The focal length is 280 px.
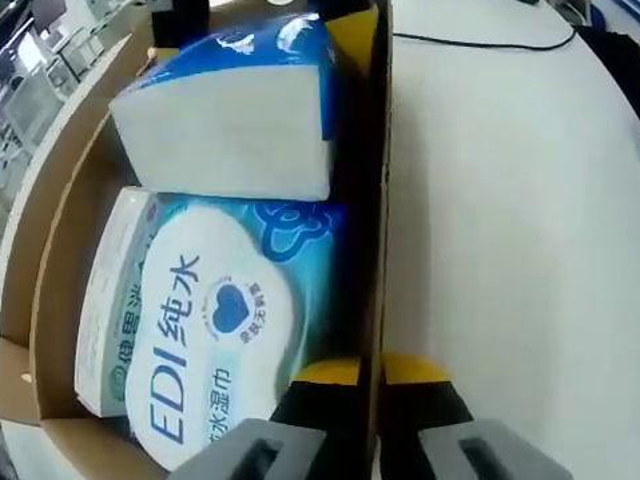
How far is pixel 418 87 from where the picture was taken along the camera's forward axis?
19.3 centimetres

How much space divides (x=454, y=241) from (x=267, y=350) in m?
0.12

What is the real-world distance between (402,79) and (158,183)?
19.9cm

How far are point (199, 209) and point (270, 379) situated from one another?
0.07m

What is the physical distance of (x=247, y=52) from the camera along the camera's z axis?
0.227ft

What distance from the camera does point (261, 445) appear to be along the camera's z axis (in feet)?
0.17

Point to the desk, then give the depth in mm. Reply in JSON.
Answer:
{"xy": [537, 240], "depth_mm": 132}

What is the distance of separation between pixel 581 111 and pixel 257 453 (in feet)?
1.09

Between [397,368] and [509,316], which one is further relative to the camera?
[509,316]

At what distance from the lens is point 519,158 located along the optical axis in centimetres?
15.3

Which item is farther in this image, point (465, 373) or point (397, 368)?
point (465, 373)

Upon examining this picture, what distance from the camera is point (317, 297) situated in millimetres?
97

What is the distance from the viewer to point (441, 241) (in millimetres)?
145

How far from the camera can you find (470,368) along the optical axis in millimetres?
117

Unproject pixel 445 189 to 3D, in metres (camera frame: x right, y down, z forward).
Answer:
(0.076, -0.031, 0.156)

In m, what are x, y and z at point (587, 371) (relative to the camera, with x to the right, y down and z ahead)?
(0.152, 0.083, 0.094)

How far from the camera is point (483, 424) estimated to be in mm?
49

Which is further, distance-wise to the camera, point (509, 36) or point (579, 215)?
point (509, 36)
